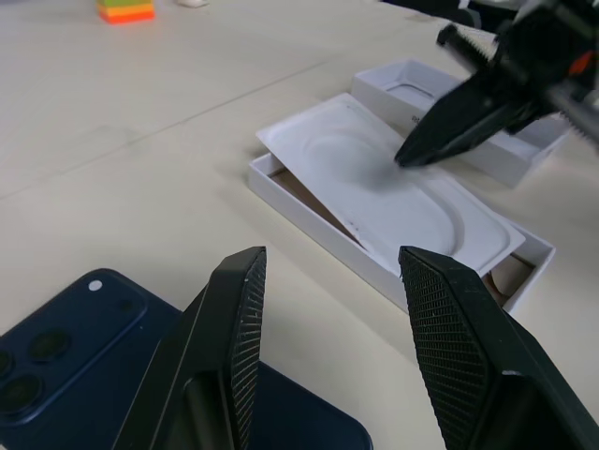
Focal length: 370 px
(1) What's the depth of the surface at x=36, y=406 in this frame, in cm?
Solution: Roughly 14.1 centimeters.
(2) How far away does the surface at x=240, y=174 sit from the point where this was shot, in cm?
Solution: It's about 26.2 centimeters away.
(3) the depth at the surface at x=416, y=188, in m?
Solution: About 0.254 meters from the camera.
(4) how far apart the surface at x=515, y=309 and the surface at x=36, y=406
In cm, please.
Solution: Looks like 22.5 centimeters.
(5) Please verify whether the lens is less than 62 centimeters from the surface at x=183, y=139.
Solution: Yes.
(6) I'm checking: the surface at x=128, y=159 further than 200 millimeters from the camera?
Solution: Yes.
